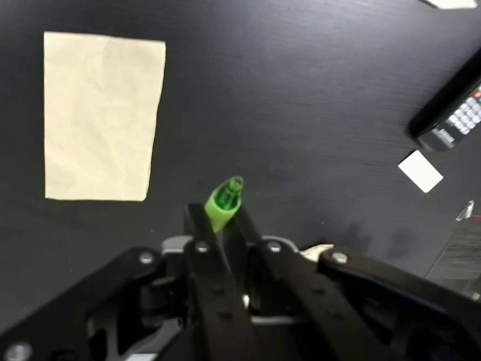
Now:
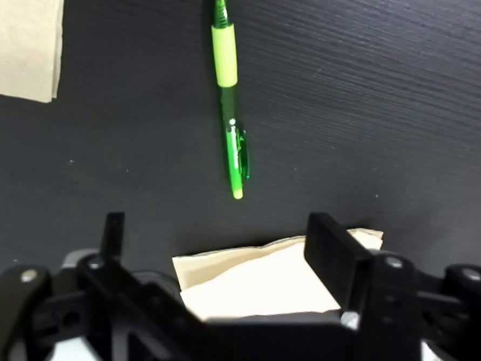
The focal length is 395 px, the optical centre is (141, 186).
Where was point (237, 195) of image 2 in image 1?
hidden
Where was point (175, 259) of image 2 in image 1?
hidden
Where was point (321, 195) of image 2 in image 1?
[291, 228]
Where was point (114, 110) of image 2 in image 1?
[175, 199]
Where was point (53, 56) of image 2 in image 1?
[146, 178]
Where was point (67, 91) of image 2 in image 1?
[151, 193]
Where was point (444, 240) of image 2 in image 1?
[371, 244]
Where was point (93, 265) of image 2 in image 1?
on the gripper
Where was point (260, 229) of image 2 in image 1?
hidden
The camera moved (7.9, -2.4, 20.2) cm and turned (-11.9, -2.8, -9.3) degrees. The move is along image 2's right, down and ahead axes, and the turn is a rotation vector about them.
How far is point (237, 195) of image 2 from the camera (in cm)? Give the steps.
Same point in image 1: hidden, so can't triangulate
Depth: about 27.2 cm
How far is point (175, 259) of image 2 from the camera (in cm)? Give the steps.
Same point in image 1: hidden, so can't triangulate
Depth: about 32.6 cm
